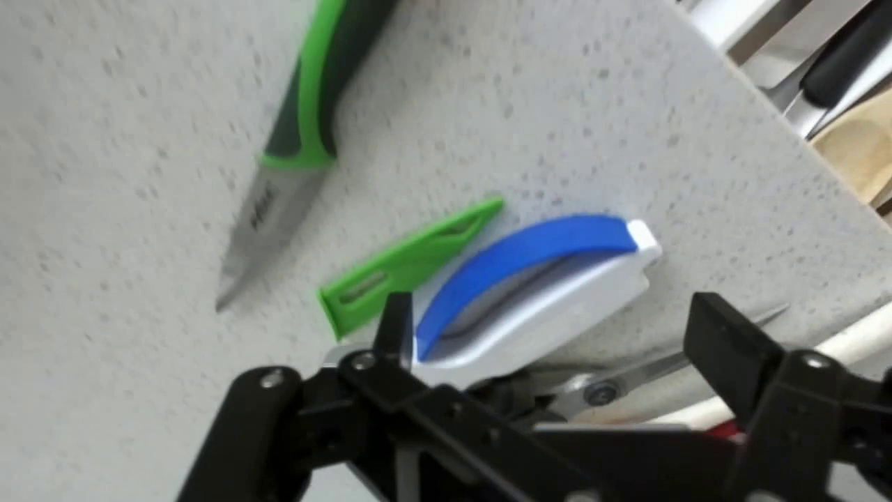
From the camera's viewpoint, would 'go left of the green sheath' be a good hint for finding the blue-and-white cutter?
No.
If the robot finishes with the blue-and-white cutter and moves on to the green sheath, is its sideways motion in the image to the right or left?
Left.
